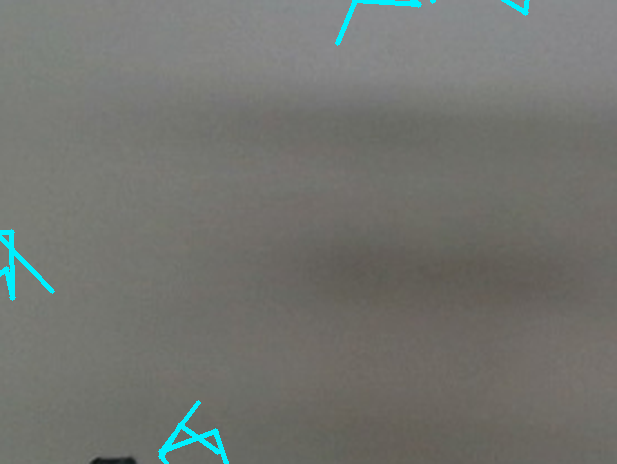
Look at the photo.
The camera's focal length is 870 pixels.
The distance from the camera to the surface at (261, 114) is 54.0 centimeters.
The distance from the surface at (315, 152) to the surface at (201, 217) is 8.5 centimeters.
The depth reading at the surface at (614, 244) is 52.5 centimeters.
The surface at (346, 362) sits 58.2 centimeters from the camera.
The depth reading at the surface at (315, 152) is 54.1 centimeters.
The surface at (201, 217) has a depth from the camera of 56.8 centimeters.
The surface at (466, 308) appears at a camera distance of 55.5 centimeters.
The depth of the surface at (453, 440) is 58.6 centimeters.
